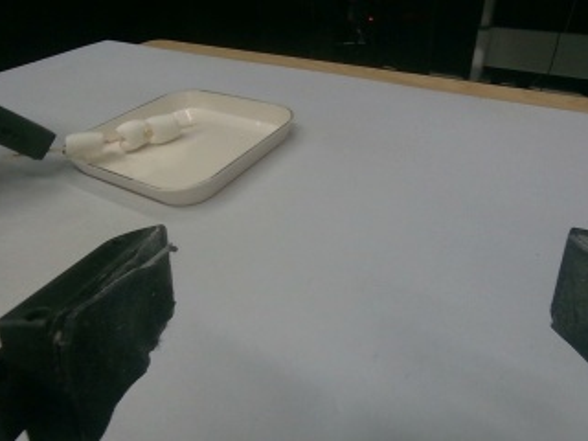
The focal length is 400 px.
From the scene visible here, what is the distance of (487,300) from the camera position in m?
0.197

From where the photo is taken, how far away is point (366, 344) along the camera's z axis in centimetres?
18.4

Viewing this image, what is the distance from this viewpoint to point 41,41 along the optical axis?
1.077m

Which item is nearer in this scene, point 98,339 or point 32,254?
point 98,339

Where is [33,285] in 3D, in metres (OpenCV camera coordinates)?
(-0.146, 0.037, 0.235)

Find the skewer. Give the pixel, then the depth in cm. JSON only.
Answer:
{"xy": [131, 131], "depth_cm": 34.8}

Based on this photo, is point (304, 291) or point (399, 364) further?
point (304, 291)

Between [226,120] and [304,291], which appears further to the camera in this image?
[226,120]

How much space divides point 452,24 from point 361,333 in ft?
5.559

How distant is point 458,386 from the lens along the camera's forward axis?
0.536 feet

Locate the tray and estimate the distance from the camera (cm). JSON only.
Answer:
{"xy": [234, 138], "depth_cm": 35.8}

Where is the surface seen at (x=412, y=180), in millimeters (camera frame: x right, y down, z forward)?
(87, -29, 286)

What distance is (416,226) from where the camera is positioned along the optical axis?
24.7 centimetres

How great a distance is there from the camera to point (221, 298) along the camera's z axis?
214 mm

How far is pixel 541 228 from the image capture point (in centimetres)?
23.4

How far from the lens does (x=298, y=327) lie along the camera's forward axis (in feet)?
0.639

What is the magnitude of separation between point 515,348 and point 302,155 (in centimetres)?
21.3

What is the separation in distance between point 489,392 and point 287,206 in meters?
0.164

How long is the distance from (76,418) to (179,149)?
0.309m
